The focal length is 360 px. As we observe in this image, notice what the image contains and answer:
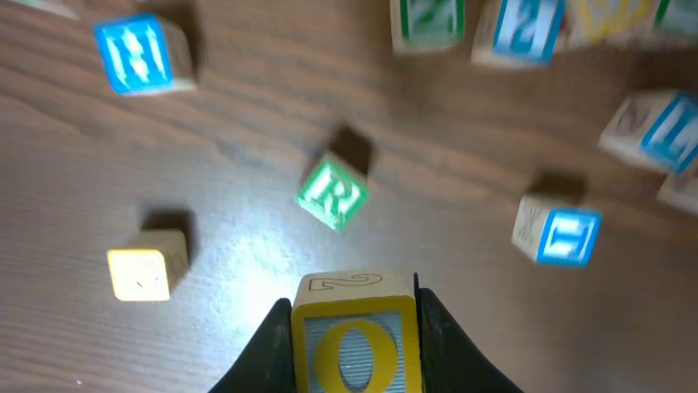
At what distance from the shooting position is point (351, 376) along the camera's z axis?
0.273 feet

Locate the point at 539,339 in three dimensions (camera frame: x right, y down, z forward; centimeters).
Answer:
(13.1, 9.9, 25.1)

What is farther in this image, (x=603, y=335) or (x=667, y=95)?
(x=603, y=335)

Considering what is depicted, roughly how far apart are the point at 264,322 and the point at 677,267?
0.285 metres

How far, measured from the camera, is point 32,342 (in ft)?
0.789

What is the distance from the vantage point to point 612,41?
0.658 feet

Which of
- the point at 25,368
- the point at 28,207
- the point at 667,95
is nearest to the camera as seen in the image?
the point at 667,95

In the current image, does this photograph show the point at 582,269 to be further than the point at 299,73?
Yes

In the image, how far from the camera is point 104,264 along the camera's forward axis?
22.7cm

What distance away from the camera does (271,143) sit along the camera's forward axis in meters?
0.210

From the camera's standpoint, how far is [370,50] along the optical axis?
7.80 inches

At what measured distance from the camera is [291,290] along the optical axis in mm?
236

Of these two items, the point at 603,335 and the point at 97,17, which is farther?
the point at 603,335

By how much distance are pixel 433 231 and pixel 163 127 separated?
172 mm

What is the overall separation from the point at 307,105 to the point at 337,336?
149mm

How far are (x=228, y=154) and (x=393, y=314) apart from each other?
0.159 m

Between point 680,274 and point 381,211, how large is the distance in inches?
8.05

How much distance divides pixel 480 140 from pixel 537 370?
0.172 meters

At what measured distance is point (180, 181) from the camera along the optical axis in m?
0.214

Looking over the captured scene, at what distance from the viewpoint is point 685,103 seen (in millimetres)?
180

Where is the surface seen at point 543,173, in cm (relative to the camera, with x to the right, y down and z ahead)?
(11.8, -1.4, 22.0)

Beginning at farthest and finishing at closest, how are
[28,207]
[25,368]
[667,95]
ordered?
[25,368] → [28,207] → [667,95]

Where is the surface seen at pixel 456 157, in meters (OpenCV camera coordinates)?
(0.064, -0.023, 0.215)
